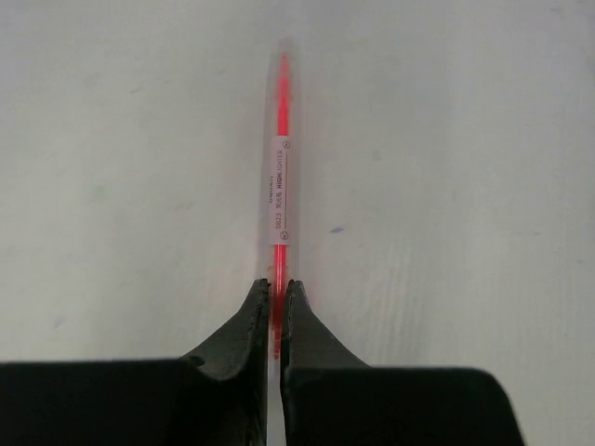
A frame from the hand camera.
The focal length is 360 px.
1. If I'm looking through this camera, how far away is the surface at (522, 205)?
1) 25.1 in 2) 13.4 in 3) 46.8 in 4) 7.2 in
4)
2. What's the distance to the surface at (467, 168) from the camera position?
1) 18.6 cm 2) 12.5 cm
1)
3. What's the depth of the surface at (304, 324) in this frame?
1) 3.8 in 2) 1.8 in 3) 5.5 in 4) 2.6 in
1)
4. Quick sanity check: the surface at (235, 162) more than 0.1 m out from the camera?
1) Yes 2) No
1)
